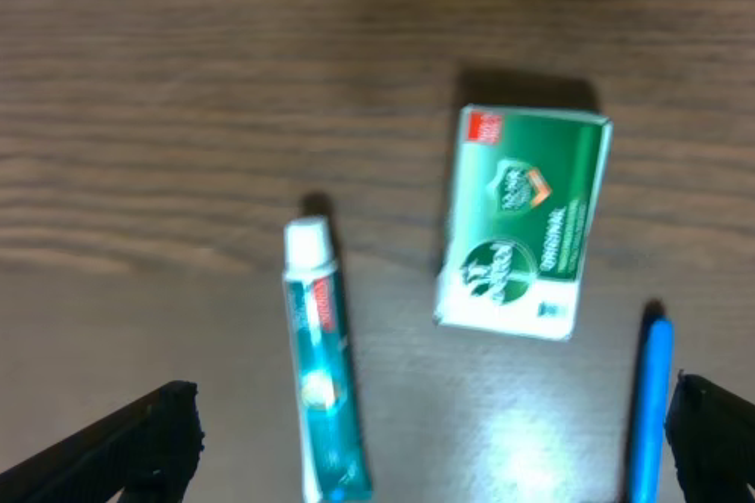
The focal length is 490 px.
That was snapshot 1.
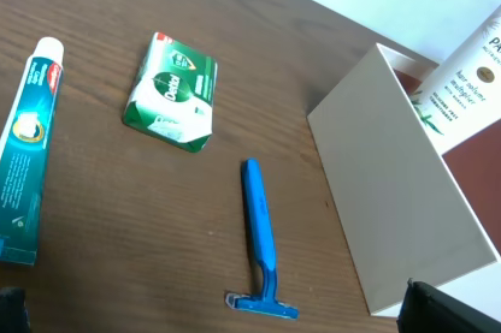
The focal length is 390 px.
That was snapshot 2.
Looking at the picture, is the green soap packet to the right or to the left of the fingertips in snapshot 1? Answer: Right
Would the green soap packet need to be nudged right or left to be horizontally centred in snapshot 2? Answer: Right
